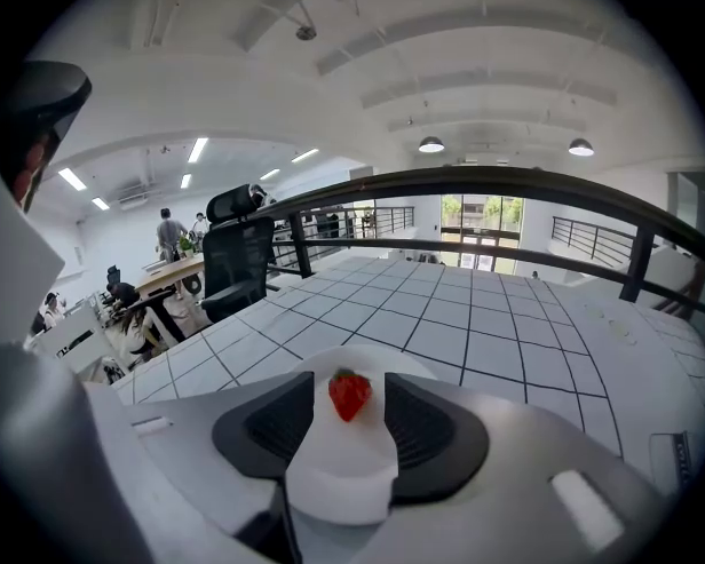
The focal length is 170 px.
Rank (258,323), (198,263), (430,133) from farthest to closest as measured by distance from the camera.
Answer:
(430,133)
(198,263)
(258,323)

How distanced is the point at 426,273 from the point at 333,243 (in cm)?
49.4

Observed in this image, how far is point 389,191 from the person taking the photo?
1.711 feet

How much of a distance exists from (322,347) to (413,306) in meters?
0.156

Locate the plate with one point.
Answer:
[337, 462]

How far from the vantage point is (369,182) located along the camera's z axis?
0.543 m

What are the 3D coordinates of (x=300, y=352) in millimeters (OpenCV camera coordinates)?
(-63, 86, 196)

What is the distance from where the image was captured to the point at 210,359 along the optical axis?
7.14 inches

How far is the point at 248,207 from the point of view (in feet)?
2.628

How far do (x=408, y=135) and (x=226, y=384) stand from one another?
630.6 cm

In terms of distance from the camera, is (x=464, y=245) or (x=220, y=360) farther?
(x=464, y=245)

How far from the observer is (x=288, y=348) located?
8.02 inches

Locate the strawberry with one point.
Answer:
(349, 394)

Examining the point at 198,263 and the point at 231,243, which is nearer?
the point at 231,243

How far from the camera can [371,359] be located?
0.165 metres

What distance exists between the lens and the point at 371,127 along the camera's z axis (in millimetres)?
3604

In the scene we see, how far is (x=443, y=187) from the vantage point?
1.406ft

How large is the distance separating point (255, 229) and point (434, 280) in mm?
894

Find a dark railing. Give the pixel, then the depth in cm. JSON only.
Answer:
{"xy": [464, 184], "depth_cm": 39.3}

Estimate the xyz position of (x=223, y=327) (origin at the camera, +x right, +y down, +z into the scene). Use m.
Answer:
(-0.222, 0.079, 0.251)
